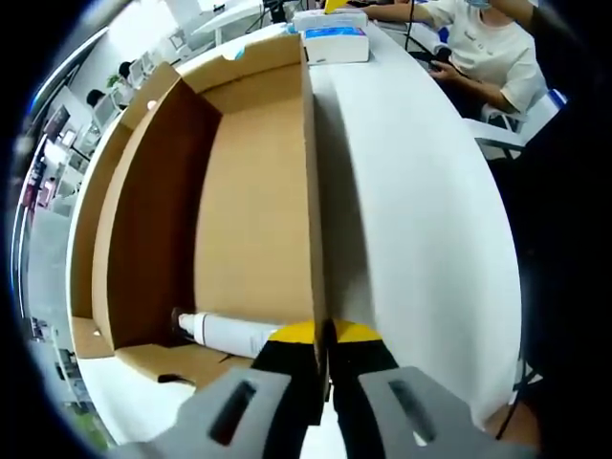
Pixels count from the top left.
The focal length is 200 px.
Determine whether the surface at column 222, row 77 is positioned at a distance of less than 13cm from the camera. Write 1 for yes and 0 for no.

0

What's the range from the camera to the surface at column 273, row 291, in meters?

0.157m

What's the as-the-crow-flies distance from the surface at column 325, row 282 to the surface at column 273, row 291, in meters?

0.043m

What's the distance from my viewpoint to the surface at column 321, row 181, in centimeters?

18.2cm

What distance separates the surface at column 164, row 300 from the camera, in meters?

0.136m

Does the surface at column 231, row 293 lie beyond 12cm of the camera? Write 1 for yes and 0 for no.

1

